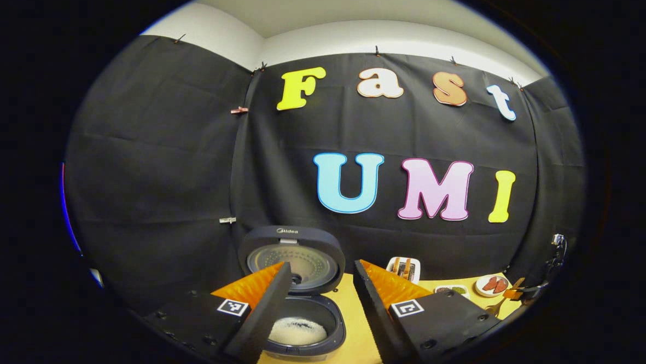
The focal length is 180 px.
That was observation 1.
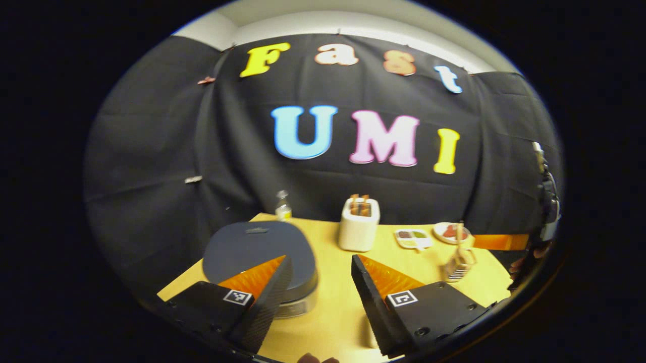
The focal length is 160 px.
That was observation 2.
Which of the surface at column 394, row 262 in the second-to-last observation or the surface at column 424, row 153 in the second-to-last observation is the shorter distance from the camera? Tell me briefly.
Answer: The surface at column 394, row 262 in the second-to-last observation is the nearer one.
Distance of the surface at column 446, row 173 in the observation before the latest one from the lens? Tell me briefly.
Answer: Roughly 650 mm from the viewpoint.
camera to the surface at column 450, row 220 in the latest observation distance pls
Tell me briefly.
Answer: Roughly 760 mm.
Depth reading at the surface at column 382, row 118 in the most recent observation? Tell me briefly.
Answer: Approximately 723 mm.
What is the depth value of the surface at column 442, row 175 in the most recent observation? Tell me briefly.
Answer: It's 732 mm away.
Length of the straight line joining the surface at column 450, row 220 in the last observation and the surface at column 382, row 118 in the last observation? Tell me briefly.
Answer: Around 802 mm.
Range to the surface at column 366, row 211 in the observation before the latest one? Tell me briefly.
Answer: Looks like 764 mm.
